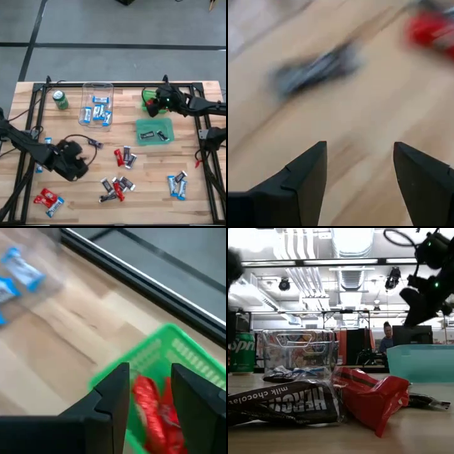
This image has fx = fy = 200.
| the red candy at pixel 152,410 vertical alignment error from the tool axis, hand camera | down: 0.071 m |
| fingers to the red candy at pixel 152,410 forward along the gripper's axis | 0.058 m |
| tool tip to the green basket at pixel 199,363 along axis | 0.096 m |
